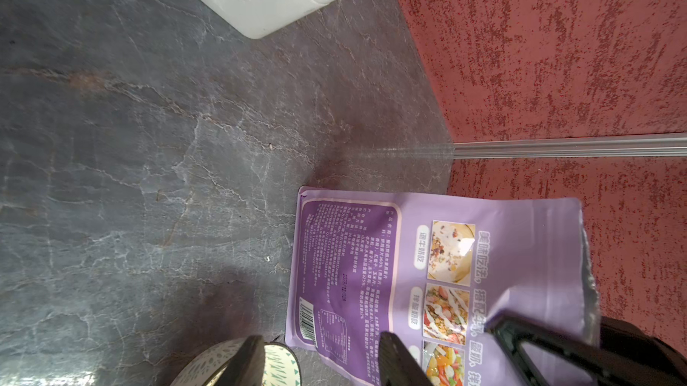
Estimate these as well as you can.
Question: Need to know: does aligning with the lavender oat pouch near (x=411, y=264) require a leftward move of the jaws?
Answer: no

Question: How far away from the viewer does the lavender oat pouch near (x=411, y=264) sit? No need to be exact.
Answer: Approximately 0.20 m.

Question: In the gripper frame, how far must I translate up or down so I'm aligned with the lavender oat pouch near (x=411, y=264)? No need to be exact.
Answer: Down: 0.04 m.

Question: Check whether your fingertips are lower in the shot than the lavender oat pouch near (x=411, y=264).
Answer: Yes.

